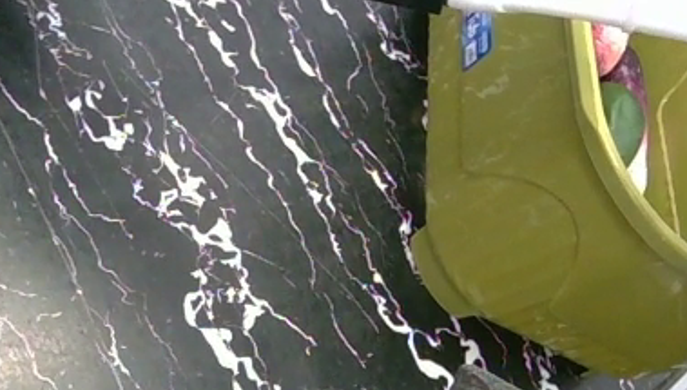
farther from camera: the surface at (617,352) or the surface at (686,289)?
1: the surface at (617,352) 2: the surface at (686,289)
1
farther from camera: the surface at (116,323) or the surface at (637,338)?
1: the surface at (637,338) 2: the surface at (116,323)
1
farther from camera: the surface at (457,115) or the surface at (671,265)?
1: the surface at (457,115) 2: the surface at (671,265)
1
If I'm looking through this camera, how far away is the surface at (401,345)?
1: 312 mm 2: 187 mm 3: 522 mm 4: 871 mm
3
